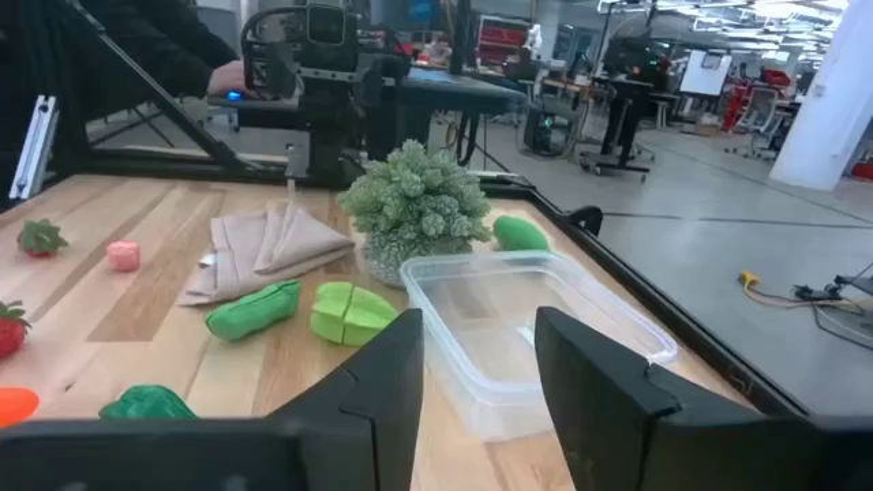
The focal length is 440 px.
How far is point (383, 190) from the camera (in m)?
0.411
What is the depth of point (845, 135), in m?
4.318
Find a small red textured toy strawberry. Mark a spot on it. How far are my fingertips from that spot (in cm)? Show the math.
Where the fingertips would meet: at (480, 323), depth ≈ 10.9 cm
Small red textured toy strawberry: at (41, 240), depth ≈ 42.6 cm
Ahead = object depth − fingertip depth = 42.6 − 10.9 = 31.7 cm
Right of the fingertips ≈ -39.6 cm
Down from the fingertips ≈ -2.6 cm
Straight-line distance = √(ahead² + right² + down²) = √(31.7² + (-39.6)² + (-2.6)²) = 50.8 cm
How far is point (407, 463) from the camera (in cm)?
8.2
